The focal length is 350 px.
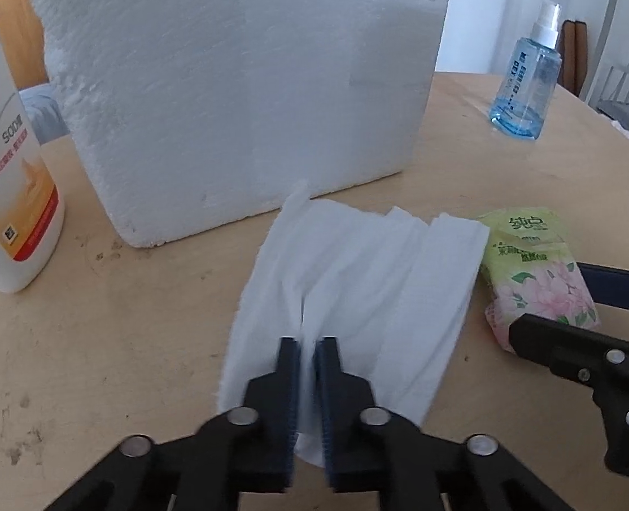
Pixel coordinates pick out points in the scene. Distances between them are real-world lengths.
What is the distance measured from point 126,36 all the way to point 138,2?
1.2 cm

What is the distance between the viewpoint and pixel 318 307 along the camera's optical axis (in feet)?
0.418

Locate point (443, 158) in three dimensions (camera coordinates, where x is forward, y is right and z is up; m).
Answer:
(0.219, 0.088, 0.066)

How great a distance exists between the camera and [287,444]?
71 millimetres

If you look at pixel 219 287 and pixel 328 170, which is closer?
pixel 219 287

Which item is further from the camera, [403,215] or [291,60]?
[403,215]

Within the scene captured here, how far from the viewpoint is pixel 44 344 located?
12.2cm

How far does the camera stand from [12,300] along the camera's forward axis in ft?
0.441

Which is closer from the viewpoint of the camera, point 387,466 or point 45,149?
point 387,466

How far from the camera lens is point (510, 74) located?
0.229 meters

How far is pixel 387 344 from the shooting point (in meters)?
0.120

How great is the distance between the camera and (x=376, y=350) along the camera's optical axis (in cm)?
11.9

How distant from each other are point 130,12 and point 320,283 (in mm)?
121

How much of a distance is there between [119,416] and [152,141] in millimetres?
107

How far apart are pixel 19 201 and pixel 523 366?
24.7 centimetres

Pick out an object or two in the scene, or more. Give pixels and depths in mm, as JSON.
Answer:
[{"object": "foam block", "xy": [236, 52], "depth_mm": 106}, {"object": "tabletop", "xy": [22, 374], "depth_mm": 110}]

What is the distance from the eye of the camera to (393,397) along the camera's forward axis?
4.28 inches

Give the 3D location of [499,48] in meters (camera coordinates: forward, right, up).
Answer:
(1.441, 1.007, 1.117)
